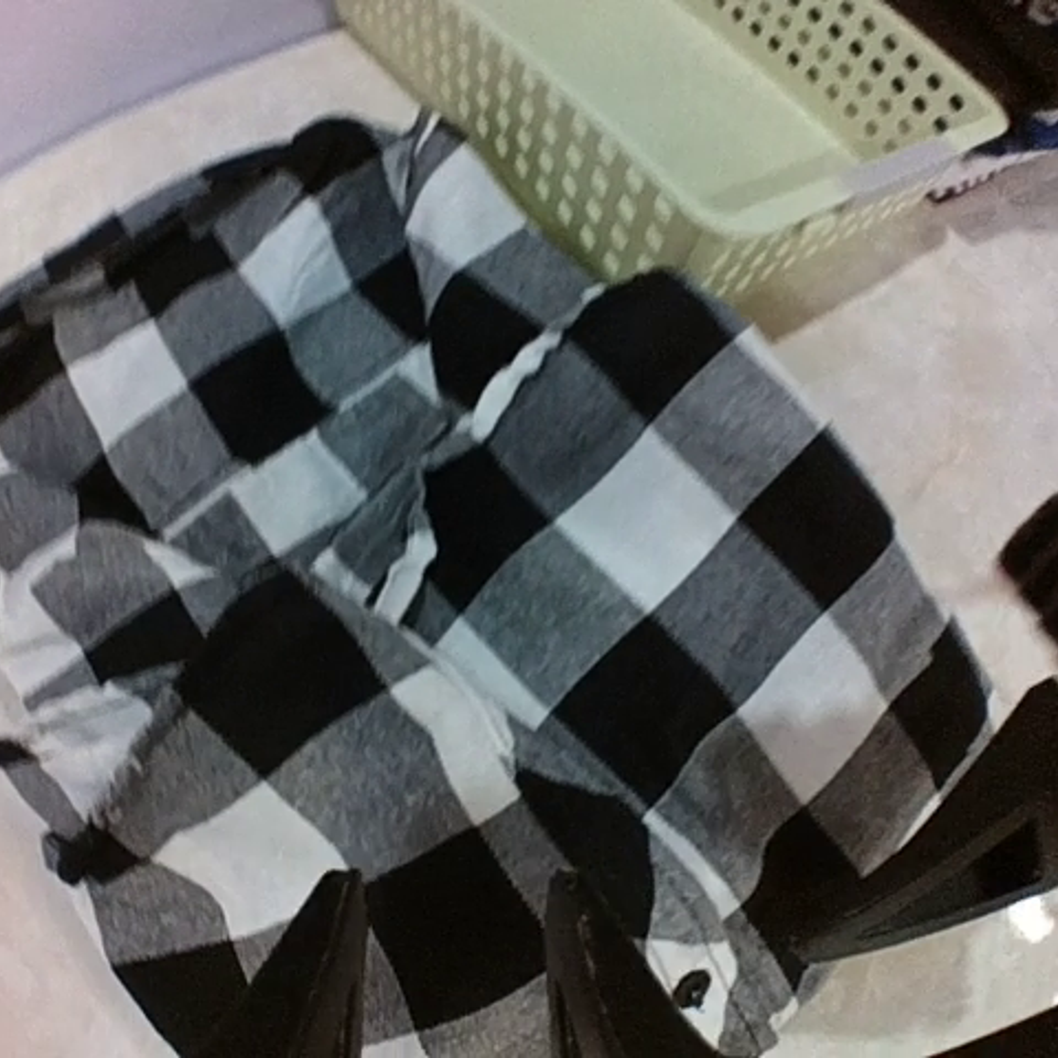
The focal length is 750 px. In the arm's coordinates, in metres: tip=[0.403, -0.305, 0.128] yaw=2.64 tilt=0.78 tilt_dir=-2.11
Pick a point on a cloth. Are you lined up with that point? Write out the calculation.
Cloth: pixel (426, 560)
Where the gripper would land if lowered vertically: (442, 848)
Offset right in the picture ~ -0.004 m
Offset up in the picture ~ 0.081 m
Picture right, in the arm's axes = (cos(yaw), sin(yaw)) = (cos(2.64), sin(2.64)) = (-0.877, 0.481)
Picture up, in the arm's axes = (-sin(yaw), cos(yaw)) = (-0.481, -0.877)
Move = offset right * picture right + offset up * picture up = -0.004 * (-0.877, 0.481) + 0.081 * (-0.481, -0.877) = (-0.035, -0.073) m
Goal = tip + move = (0.403, -0.305) + (-0.035, -0.073) = (0.368, -0.378) m
Length of the move = sqrt((-0.035)**2 + (-0.073)**2) = 0.081 m
Lined up (within 0.02 m)? 0.081 >= 0.02, so no
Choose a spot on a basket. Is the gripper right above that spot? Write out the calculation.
Basket: pixel (715, 142)
Where the gripper would land if lowered vertically: (442, 848)
Offset right in the picture ~ 0.132 m
Offset up in the picture ~ 0.303 m
Picture right, in the arm's axes = (cos(yaw), sin(yaw)) = (cos(2.64), sin(2.64)) = (-0.877, 0.481)
Picture up, in the arm's axes = (-sin(yaw), cos(yaw)) = (-0.481, -0.877)
Move = offset right * picture right + offset up * picture up = 0.132 * (-0.877, 0.481) + 0.303 * (-0.481, -0.877) = (-0.262, -0.202) m
Goal = tip + move = (0.403, -0.305) + (-0.262, -0.202) = (0.141, -0.507) m
Length of the move = sqrt((-0.262)**2 + (-0.202)**2) = 0.331 m
Lined up (within 0.02 m)? 0.331 >= 0.02, so no
